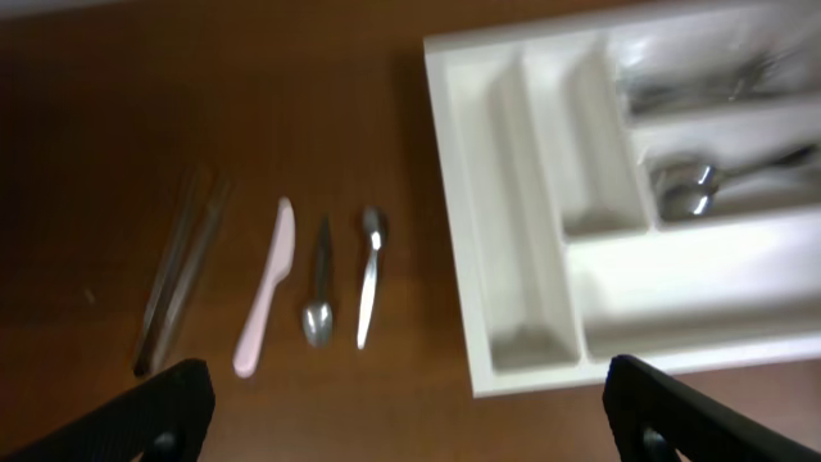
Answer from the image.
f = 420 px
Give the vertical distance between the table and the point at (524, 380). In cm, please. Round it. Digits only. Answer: 5
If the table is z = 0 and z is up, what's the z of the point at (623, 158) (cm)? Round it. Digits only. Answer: 4
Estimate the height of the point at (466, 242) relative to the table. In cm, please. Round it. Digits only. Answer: 5
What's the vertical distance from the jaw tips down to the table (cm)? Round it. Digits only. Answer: 31
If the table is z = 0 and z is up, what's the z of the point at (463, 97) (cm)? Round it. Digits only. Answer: 0
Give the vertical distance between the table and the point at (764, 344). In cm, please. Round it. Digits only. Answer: 5
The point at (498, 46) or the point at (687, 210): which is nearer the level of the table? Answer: point at (687, 210)
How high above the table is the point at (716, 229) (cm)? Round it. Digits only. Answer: 5
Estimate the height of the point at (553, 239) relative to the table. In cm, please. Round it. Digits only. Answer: 4
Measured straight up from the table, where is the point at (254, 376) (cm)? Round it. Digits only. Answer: 0
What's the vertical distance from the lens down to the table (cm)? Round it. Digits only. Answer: 41
